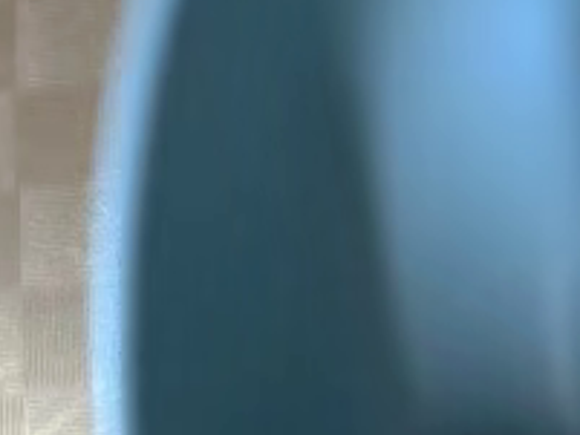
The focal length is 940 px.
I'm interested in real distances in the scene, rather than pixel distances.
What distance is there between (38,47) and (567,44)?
0.066m

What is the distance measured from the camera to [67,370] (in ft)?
0.383

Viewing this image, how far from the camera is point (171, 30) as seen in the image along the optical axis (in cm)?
7.3

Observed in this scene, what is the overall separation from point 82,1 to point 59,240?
0.031 m

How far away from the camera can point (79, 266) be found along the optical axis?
11.9 centimetres

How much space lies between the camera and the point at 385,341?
0.311 feet

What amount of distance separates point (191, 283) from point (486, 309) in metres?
0.039

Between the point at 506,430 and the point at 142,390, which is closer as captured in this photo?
the point at 142,390

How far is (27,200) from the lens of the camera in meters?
0.120

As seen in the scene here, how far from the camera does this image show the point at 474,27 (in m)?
0.100

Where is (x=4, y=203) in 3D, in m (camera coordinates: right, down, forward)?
(-0.035, -0.002, 0.120)

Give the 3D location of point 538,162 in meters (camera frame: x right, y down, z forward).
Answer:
(0.029, -0.006, 0.105)

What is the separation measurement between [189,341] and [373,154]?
30mm

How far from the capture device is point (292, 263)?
8.7 cm

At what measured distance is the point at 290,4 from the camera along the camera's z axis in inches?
3.33

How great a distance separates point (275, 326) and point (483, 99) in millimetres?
36

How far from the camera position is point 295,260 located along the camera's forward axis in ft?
0.286

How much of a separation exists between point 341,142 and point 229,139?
15mm

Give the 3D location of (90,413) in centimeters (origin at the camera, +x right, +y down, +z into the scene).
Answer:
(-2.4, 2.4, 11.6)
